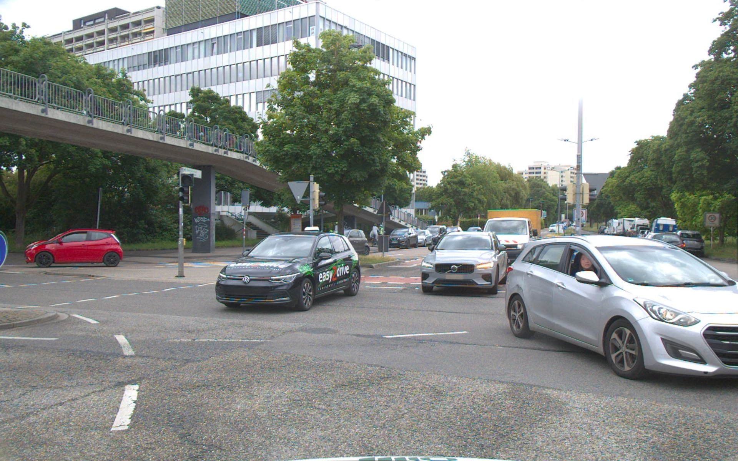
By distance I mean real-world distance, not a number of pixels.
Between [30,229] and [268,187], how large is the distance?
655 inches

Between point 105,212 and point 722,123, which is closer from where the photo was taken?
point 722,123

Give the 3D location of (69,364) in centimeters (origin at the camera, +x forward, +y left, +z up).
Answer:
(688, 339, -146)

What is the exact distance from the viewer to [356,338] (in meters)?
8.96

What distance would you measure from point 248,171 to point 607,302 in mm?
32224

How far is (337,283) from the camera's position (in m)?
13.2

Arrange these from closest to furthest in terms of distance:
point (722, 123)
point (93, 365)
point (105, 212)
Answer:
point (93, 365) < point (722, 123) < point (105, 212)

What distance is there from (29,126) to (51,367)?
1932 cm

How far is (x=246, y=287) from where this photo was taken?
38.2 ft

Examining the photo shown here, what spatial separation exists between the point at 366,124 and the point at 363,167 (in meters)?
1.96

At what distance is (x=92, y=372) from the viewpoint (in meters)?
6.66

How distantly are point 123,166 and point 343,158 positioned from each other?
1977 cm

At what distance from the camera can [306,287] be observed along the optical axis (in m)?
11.7

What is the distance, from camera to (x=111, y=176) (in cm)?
3533

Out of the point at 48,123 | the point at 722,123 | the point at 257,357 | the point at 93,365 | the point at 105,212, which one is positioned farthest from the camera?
the point at 105,212

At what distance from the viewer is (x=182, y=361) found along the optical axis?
7.17 meters

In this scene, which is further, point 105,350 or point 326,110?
point 326,110

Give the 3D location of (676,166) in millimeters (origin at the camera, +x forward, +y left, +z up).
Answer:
(36776, -17866, 3407)

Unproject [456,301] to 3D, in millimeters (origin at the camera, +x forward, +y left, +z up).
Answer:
(13358, -1756, -1527)

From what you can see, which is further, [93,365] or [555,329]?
[555,329]

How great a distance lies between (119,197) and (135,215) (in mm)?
2294

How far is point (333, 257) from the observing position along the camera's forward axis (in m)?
12.7

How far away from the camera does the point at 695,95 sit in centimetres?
3739
